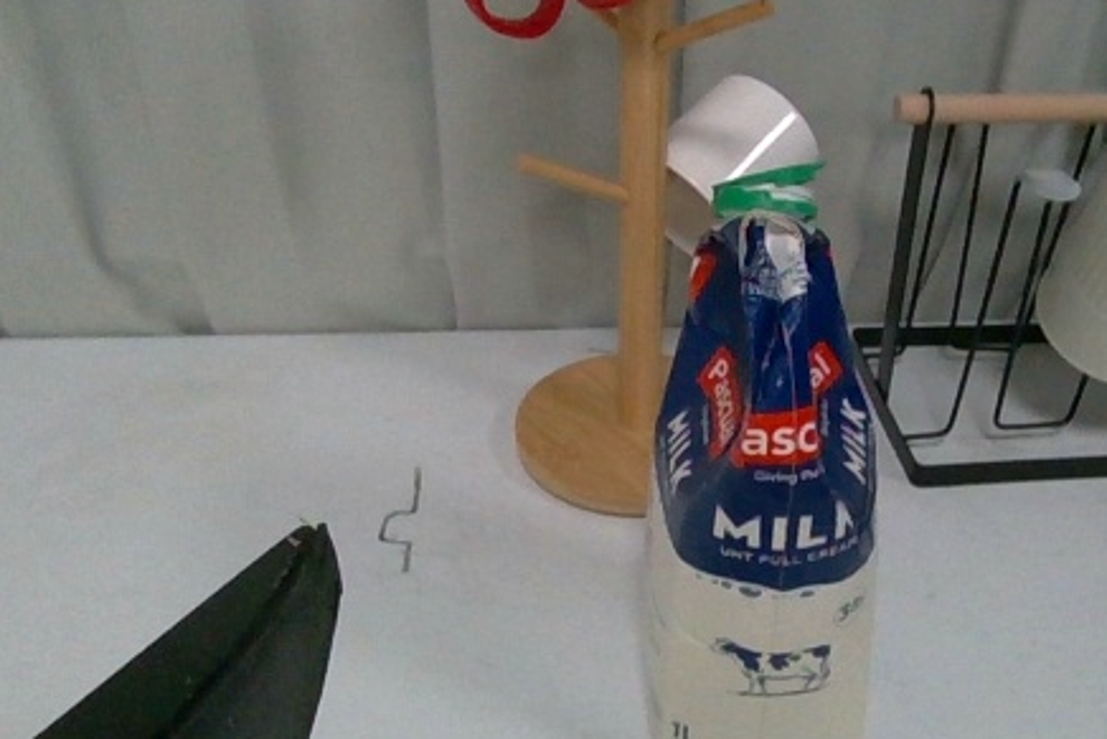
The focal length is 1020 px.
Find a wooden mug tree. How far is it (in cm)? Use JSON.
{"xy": [582, 427], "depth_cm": 51.7}
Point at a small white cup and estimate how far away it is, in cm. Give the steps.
Position in the image: (740, 130)
Opposite edges: (666, 195), (791, 104)
Span in the image = sqrt((791 - 666)^2 + (195 - 104)^2) = 155 px
Real span ≈ 7.5 cm
Depth = focal length * real span / span in the image = 1020 * 7.5 / 155 = 49.4 cm
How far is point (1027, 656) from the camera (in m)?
0.413
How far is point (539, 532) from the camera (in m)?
0.473
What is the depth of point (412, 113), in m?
0.525
